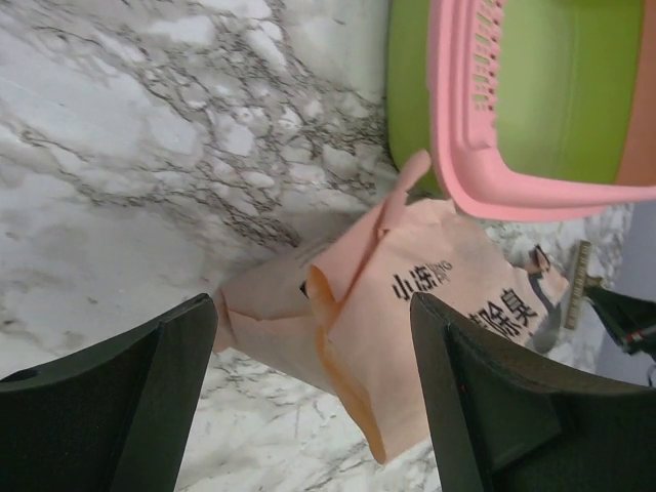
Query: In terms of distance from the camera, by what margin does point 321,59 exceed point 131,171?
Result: 6.6 centimetres
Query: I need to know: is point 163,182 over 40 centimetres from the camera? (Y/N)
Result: N
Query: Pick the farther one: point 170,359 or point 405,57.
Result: point 405,57
